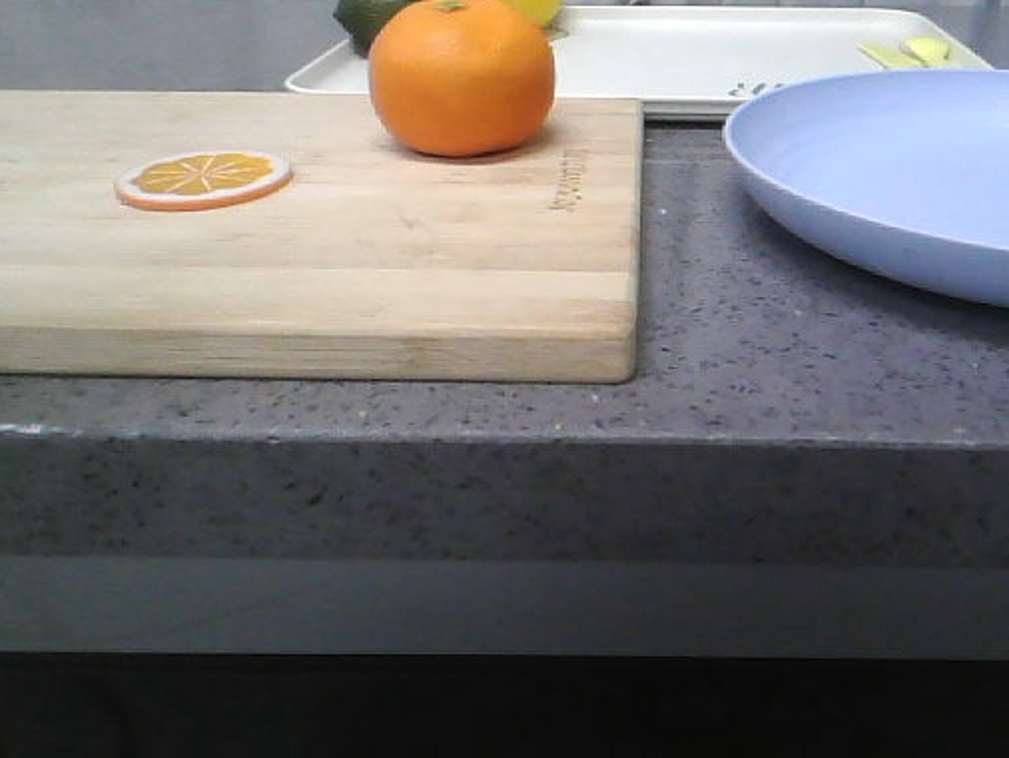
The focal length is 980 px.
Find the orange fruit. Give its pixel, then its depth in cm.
(451, 76), 36.2 cm
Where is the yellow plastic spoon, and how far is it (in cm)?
(928, 50), 60.1 cm
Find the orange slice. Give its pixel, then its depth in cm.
(156, 192), 33.4 cm
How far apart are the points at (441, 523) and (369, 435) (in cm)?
3.1
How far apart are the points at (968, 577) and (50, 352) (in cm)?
26.2
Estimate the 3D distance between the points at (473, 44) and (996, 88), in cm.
24.7
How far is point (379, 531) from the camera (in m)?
0.255
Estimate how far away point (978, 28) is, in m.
0.850
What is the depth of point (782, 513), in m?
0.251
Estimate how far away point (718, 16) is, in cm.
71.5
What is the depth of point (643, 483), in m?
0.248
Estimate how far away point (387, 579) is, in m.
0.286
